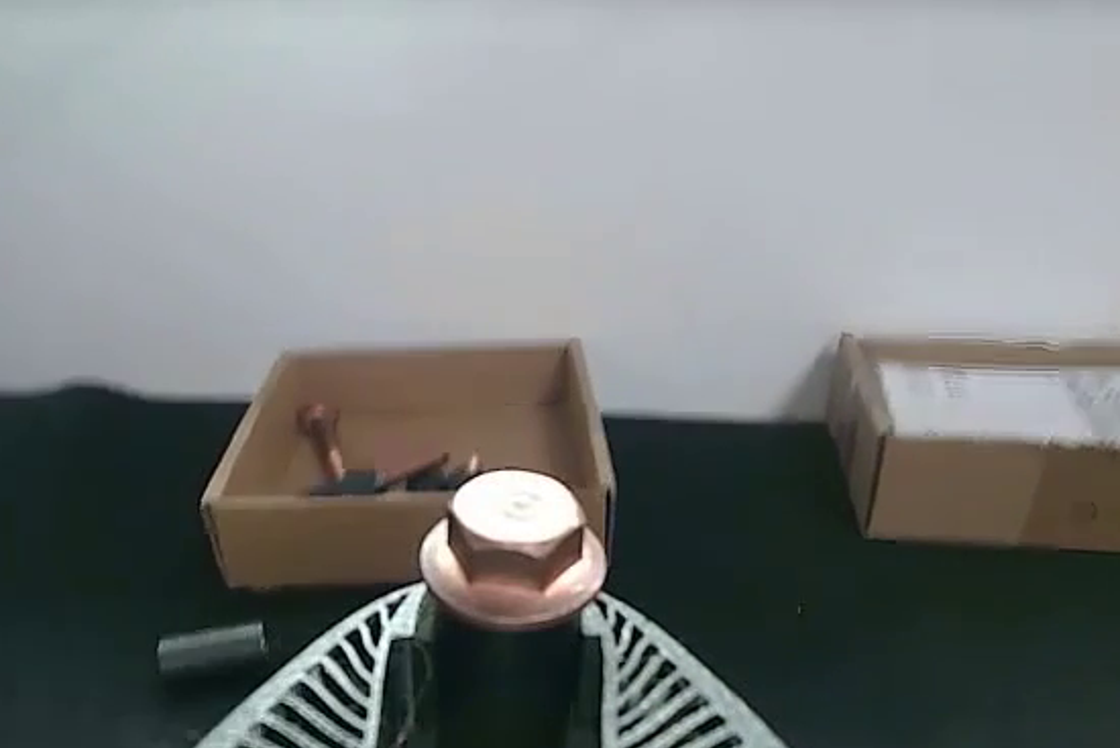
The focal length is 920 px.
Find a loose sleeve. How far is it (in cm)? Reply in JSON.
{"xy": [214, 645], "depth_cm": 32.9}
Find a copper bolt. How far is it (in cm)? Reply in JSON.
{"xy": [514, 537], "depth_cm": 11.1}
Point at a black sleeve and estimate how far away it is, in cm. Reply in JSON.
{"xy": [501, 702], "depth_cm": 11.8}
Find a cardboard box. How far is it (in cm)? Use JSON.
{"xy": [257, 526], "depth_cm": 35.8}
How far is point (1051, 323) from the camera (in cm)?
44.3
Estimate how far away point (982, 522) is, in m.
0.377
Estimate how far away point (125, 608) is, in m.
0.385
